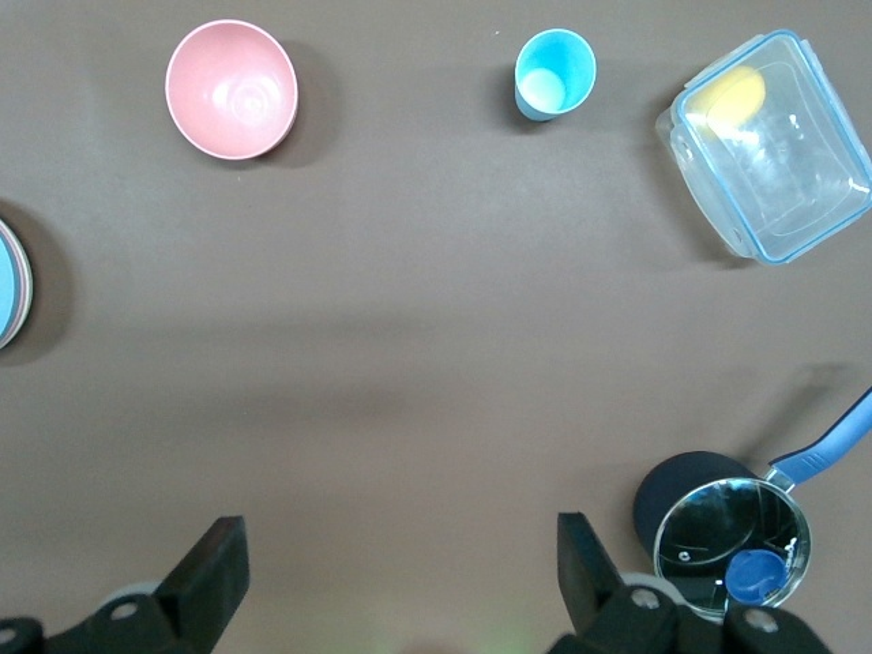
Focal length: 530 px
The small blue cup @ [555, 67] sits 53.7 cm from the camera.
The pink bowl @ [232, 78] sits 56.6 cm from the camera.
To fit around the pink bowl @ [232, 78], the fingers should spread 13.4 cm.
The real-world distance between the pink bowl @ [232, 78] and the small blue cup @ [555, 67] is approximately 34.4 cm.
